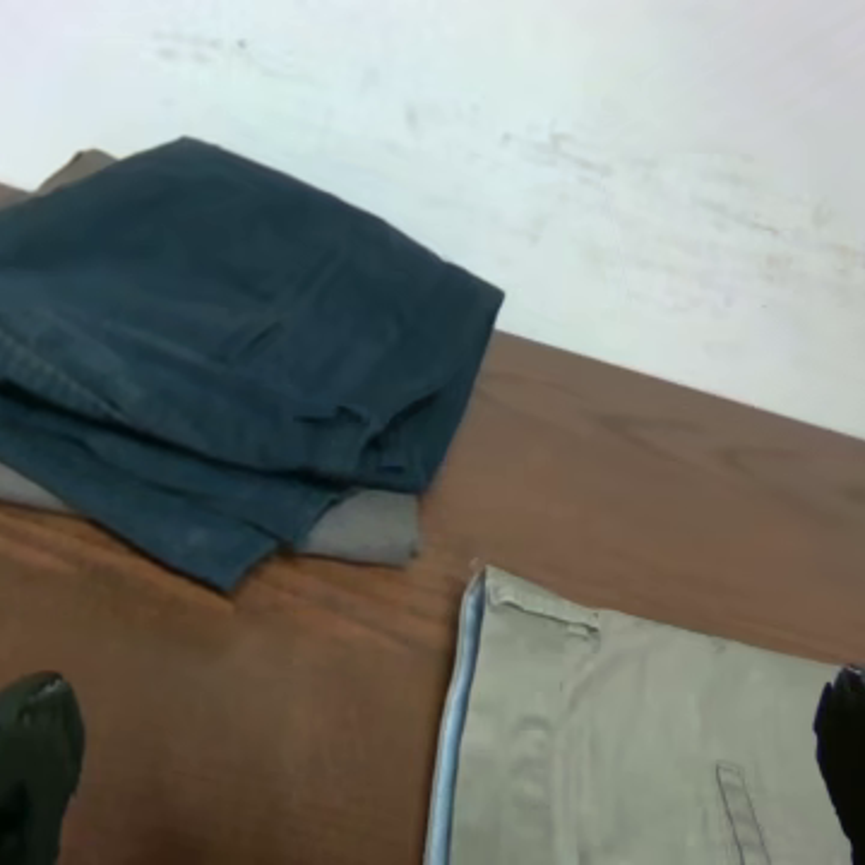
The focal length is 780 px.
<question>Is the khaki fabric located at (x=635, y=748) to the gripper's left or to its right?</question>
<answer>right</answer>
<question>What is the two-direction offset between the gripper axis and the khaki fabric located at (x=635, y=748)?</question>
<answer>right 7.4 cm / down 18.0 cm</answer>
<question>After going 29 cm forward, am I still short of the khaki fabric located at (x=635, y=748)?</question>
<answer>no</answer>
